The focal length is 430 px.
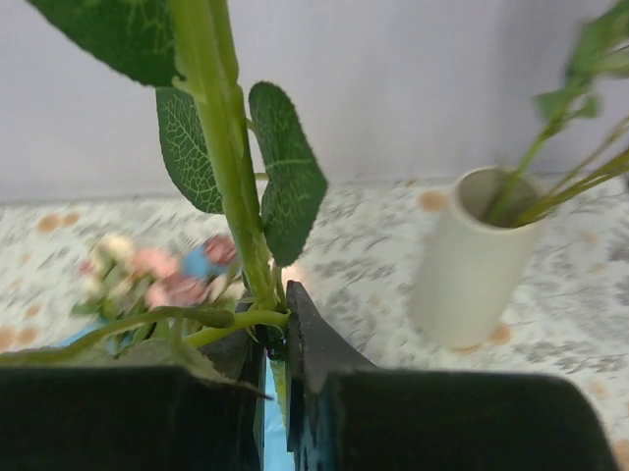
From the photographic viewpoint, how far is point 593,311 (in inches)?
20.07

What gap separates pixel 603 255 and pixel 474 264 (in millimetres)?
278

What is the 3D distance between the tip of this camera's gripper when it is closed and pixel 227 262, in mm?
387

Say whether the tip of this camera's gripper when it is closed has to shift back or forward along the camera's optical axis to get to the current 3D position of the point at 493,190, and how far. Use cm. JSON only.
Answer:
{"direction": "forward", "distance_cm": 22.9}

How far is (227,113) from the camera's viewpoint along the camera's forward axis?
0.08 m

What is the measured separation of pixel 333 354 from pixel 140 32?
66 millimetres

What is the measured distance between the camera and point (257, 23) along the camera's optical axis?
0.46 m

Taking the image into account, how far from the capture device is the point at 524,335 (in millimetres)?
501

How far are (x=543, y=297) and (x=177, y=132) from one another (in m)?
0.53

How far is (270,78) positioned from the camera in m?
0.51

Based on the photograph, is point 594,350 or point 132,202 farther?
point 132,202

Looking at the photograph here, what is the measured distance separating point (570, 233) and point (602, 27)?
356mm

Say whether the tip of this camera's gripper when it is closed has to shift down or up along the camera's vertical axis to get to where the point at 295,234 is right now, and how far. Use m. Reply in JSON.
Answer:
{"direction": "up", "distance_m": 0.020}

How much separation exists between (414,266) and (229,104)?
19.95 inches

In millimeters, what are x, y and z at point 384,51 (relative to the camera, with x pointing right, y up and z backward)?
(77, 206, -484)

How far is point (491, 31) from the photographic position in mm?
465

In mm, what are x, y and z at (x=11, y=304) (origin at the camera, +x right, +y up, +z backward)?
(-446, -102, -583)

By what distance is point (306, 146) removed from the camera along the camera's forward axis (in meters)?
0.09

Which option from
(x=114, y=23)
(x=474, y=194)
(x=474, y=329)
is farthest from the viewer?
(x=474, y=329)

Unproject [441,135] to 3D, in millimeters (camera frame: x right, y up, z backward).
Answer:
(168, 133, -585)

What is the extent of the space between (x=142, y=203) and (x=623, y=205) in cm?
68.8

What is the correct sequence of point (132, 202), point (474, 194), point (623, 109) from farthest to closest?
1. point (132, 202)
2. point (623, 109)
3. point (474, 194)

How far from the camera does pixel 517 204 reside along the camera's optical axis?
0.37 m

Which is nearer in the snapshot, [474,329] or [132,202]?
[474,329]

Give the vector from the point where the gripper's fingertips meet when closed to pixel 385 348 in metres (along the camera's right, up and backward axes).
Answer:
(0.096, -0.113, -0.356)

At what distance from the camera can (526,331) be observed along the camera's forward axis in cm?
50.3

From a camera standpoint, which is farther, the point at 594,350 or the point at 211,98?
the point at 594,350
